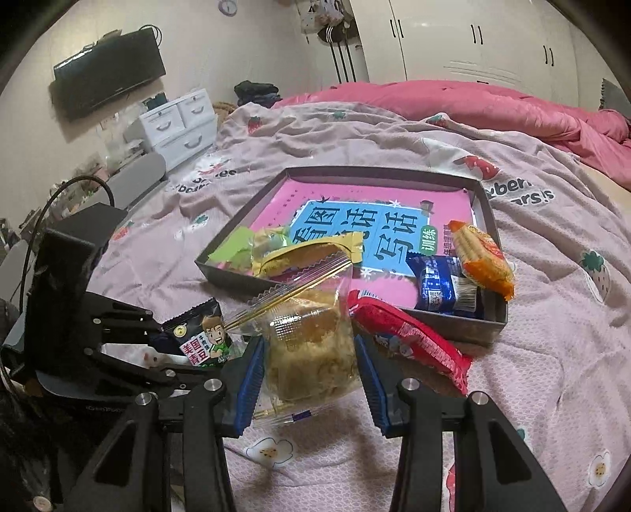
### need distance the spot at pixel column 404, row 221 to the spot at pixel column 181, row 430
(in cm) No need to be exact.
Around 28 cm.

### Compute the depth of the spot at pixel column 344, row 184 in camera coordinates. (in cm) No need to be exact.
35 cm.

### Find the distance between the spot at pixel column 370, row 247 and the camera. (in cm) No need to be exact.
The camera is 25 cm from the spot at pixel column 370, row 247.

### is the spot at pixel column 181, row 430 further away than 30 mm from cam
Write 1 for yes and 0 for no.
1

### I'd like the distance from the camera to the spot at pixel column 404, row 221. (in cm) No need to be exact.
Maybe 26 cm.

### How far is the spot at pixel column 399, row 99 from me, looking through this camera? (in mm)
About 524 mm.

